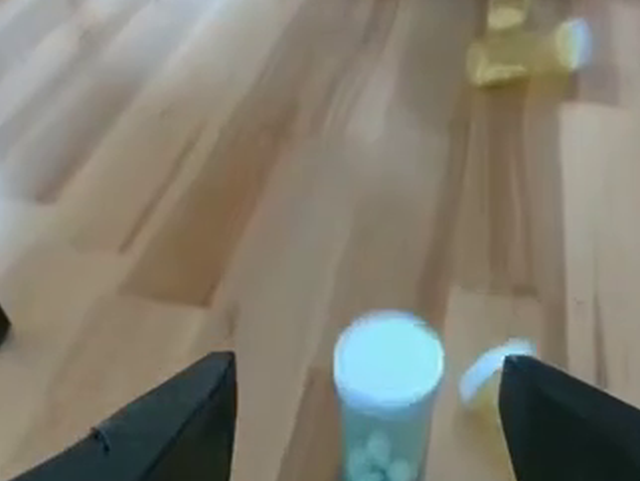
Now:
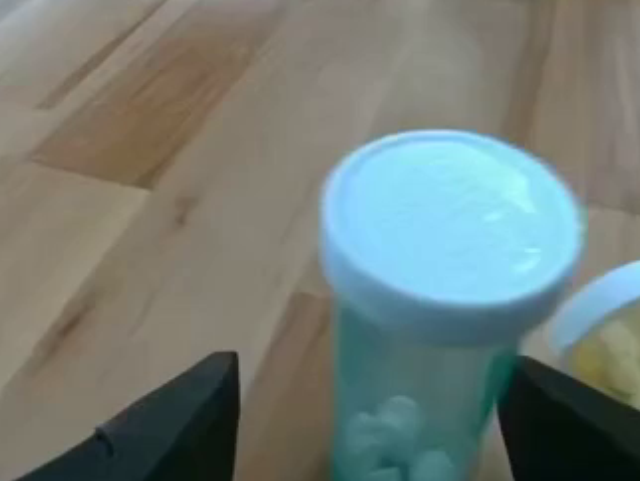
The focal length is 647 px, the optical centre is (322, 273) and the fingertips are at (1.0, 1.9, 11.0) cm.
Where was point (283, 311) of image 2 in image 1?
[304, 379]
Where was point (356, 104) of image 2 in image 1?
[334, 226]
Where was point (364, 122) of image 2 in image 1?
[341, 242]
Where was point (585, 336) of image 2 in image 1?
[476, 390]
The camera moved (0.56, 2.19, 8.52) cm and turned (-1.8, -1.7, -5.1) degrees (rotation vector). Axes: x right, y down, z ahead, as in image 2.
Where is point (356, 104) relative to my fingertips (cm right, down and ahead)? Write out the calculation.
Match in image 1: (334, 226)
Lens distortion: small
With the camera's turn undone = (334, 226) rotated by (1.8, 1.7, 5.1) degrees = (358, 208)
Disparity in y = 208 − 104 = 104 px
Pixels from centre = 208 − 273 = -65 px
Depth = (focal length × move down − pixels from centre × move ahead) ÷ disparity = (647 × 2.19 − (-65) × 8.52) ÷ 104 = (1416.93 − (-553.8)) ÷ 104 = 1970.73 ÷ 104 = 18.9 cm
Right of the camera = (x − centre x) × depth ÷ focal length = (356 − 322) × 18.9 ÷ 647 = 1.0 cm
Down from the camera = (y − centre y) × depth ÷ focal length = (104 − 273) × 18.9 ÷ 647 = -4.9 cm
Offset = (right, down, depth) − fingertips = (1.0, -4.9, 18.9) − (1.0, 1.9, 11.0) = (0.0, -6.8, 7.9) cm
Between the fingers? no
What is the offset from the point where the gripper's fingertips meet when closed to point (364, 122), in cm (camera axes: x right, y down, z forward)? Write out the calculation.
Match in image 1: (341, 242)
Lens distortion: small
With the camera's turn undone = (341, 242) rotated by (1.8, 1.7, 5.1) degrees = (364, 224)
Disparity in y = 224 − 122 = 102 px
Pixels from centre = 224 − 273 = -49 px
Depth = (focal length × move down − pixels from centre × move ahead) ÷ disparity = (647 × 2.19 − (-49) × 8.52) ÷ 102 = (1416.93 − (-417.48)) ÷ 102 = 1834.41 ÷ 102 = 18.0 cm
Right of the camera = (x − centre x) × depth ÷ focal length = (364 − 322) × 18.0 ÷ 647 = 1.2 cm
Down from the camera = (y − centre y) × depth ÷ focal length = (122 − 273) × 18.0 ÷ 647 = -4.2 cm
Offset = (right, down, depth) − fingertips = (1.2, -4.2, 18.0) − (1.0, 1.9, 11.0) = (0.2, -6.1, 7.0) cm
Between the fingers? no
